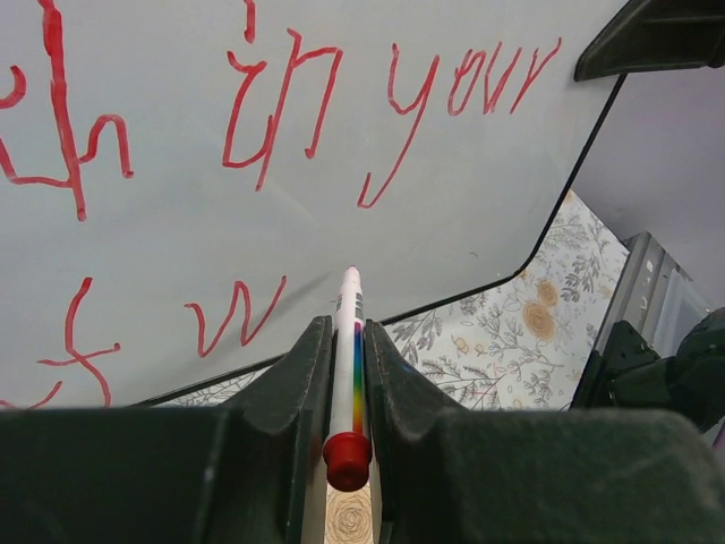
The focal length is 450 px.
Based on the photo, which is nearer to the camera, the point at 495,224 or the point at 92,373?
the point at 92,373

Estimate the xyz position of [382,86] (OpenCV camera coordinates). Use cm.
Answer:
(1.1, -7.5, 17.4)

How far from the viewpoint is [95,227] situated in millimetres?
152

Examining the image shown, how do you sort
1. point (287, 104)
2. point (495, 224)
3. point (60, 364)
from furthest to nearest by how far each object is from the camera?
point (495, 224) > point (60, 364) > point (287, 104)

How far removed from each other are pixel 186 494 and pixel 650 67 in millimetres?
301

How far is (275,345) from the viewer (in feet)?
0.84

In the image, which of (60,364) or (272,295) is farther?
(272,295)

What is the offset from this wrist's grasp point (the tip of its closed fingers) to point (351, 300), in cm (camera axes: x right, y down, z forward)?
(0.1, -0.9, 1.5)

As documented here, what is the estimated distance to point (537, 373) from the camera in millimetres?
395

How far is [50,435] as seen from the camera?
33mm

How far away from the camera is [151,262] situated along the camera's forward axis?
0.17 metres

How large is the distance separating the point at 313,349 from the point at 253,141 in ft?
0.29

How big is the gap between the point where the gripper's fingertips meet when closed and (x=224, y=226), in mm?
70

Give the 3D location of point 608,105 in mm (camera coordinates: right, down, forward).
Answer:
(154, -103, 266)

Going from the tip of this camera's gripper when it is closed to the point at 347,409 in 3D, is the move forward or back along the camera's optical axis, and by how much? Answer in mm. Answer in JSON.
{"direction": "back", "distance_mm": 53}

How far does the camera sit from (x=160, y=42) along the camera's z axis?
0.414 feet

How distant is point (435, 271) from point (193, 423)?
0.26 m

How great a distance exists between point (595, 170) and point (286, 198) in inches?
21.87

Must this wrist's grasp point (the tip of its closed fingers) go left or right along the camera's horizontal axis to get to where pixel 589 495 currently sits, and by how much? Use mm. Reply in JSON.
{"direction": "right", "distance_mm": 18}

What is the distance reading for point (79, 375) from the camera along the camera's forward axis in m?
0.19

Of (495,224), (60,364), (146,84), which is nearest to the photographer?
(146,84)

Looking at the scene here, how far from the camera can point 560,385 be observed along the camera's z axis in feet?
1.31

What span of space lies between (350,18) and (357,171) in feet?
0.21

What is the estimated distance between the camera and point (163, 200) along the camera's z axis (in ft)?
0.52

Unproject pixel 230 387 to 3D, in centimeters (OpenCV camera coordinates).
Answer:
(-7.4, 6.6, 26.6)

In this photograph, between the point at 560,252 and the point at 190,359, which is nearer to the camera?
the point at 190,359

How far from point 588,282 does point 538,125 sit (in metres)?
0.32
